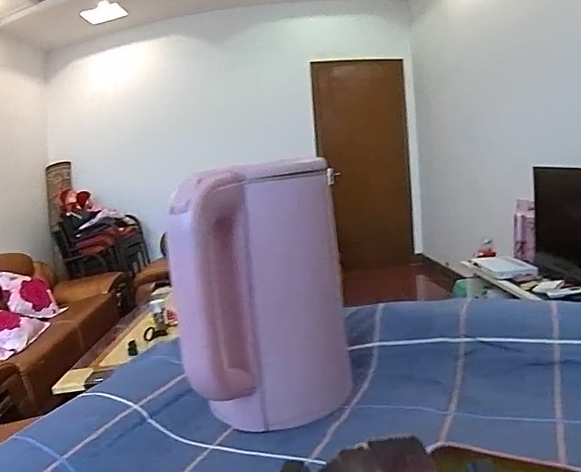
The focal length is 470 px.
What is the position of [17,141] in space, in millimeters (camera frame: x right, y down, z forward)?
(-2444, -979, 3619)

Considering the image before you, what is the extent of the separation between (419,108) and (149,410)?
13.866 ft

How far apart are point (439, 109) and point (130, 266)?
2.862 metres

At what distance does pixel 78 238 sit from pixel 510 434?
13.064 ft

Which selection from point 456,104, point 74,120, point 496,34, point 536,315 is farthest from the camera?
point 74,120

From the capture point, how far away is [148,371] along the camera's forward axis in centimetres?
44.6

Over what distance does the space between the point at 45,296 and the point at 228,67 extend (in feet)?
8.522

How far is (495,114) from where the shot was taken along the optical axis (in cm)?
265.3

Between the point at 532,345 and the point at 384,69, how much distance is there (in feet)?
14.139

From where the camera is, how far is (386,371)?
16.78 inches

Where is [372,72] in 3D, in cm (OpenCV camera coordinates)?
(70.8, -159.3, 427.1)

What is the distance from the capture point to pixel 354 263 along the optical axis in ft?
14.520

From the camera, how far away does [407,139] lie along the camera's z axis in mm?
4344

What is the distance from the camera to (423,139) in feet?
13.534

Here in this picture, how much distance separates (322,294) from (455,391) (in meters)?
0.144

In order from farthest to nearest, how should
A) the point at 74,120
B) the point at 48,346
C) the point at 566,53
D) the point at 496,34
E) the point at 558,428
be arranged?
1. the point at 74,120
2. the point at 496,34
3. the point at 48,346
4. the point at 566,53
5. the point at 558,428

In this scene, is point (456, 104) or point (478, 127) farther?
point (456, 104)

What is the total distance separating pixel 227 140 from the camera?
13.958 feet

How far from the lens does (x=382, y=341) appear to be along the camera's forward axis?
0.450 m

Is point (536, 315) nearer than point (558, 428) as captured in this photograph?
No

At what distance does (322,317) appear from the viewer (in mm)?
376

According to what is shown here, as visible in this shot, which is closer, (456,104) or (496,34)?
(496,34)

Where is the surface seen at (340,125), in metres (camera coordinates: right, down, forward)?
(0.432, -1.044, 4.300)
